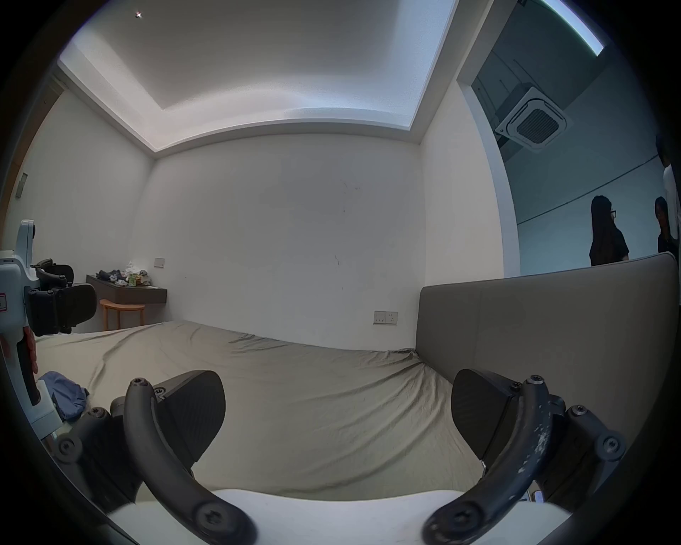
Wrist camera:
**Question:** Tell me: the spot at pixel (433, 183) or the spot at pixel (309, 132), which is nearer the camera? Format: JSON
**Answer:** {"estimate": "spot at pixel (433, 183)"}

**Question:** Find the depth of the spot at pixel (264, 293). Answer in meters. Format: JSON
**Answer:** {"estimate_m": 1.47}

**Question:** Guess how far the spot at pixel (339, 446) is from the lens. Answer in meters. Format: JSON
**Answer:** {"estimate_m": 0.41}

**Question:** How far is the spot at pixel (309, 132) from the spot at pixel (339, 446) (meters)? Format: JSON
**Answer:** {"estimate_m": 2.21}

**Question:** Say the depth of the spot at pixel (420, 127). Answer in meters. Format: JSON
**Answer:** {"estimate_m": 1.39}

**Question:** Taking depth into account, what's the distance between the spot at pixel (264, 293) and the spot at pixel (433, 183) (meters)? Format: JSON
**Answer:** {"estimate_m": 1.56}

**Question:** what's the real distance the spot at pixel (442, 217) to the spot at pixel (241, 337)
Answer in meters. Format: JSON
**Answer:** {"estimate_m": 1.65}

